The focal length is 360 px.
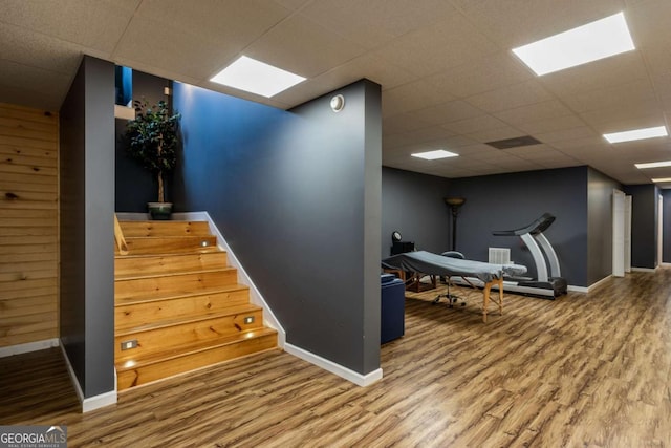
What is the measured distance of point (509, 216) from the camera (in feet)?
25.2

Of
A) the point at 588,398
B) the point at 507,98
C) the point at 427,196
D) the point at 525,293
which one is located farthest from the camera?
the point at 427,196

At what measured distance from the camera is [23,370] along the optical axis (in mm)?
2996

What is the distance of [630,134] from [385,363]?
4059 millimetres

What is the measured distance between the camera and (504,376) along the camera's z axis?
3.03 metres

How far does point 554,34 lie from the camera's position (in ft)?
6.72

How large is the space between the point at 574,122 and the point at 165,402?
4616mm

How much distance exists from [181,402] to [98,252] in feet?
3.93

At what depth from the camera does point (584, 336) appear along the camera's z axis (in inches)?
162

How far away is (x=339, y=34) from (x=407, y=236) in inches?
228

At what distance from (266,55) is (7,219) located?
3025 millimetres

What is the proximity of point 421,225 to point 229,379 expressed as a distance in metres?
5.83

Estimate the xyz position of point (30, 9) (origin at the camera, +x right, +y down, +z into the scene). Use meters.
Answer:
(-1.57, -1.11, 1.84)

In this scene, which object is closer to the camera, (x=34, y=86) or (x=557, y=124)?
(x=34, y=86)

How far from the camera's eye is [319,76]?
106 inches

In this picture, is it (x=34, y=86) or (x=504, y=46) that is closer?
(x=504, y=46)

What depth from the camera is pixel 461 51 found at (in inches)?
90.3

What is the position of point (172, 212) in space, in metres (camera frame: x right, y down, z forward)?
(-2.58, -0.18, 5.63)

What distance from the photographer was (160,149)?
17.9ft

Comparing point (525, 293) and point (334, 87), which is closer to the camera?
point (334, 87)

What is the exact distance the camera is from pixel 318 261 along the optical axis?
3.15m

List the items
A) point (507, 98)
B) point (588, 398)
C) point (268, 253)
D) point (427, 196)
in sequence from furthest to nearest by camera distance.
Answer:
point (427, 196)
point (268, 253)
point (507, 98)
point (588, 398)

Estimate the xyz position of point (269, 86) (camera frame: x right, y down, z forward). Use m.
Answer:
(-0.54, -1.13, 2.92)
